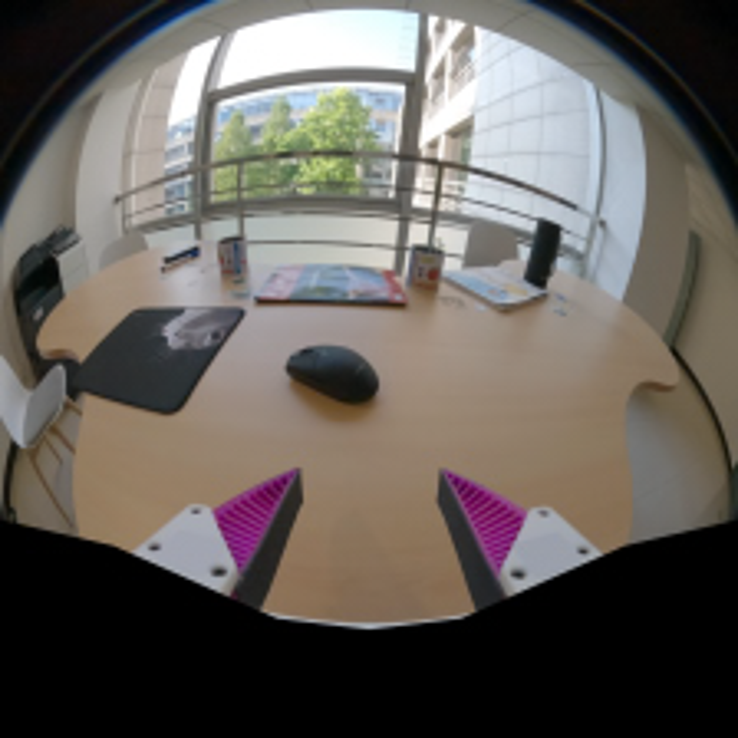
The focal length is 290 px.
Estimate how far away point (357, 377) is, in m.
0.304
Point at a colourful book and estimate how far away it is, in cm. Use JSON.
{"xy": [294, 281], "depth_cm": 55.7}
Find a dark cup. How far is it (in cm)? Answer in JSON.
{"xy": [548, 238], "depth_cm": 65.0}
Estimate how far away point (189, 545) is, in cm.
6.8
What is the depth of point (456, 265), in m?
1.838
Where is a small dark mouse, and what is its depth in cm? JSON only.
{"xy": [340, 373], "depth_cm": 30.4}
